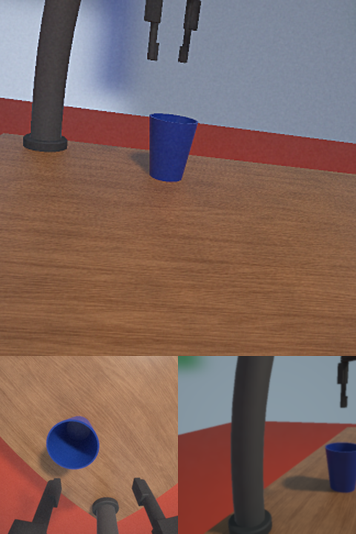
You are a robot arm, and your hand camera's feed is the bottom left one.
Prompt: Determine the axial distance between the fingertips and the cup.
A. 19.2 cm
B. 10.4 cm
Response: A

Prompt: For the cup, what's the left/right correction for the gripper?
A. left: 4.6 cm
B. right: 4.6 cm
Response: A

